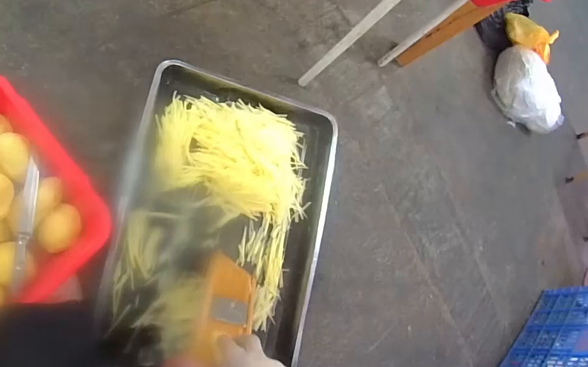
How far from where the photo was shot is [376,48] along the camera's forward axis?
933 mm

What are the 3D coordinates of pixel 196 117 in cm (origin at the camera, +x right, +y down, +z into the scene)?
(-17.2, -11.5, 67.2)

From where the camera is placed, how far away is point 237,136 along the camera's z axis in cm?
69.4

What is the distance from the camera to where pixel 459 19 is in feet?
2.66

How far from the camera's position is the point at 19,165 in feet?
1.50

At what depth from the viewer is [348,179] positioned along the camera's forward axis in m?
0.86

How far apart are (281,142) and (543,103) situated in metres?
0.99

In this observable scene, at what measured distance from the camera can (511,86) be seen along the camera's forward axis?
1.12 metres

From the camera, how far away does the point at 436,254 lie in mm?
961

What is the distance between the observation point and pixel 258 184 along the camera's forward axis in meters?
0.71

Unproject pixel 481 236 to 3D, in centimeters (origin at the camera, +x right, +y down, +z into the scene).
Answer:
(55.3, 16.6, 105.6)

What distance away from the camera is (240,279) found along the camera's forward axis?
0.66 m

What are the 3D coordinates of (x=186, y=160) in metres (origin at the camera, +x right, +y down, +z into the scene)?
(-0.186, -0.039, 0.660)
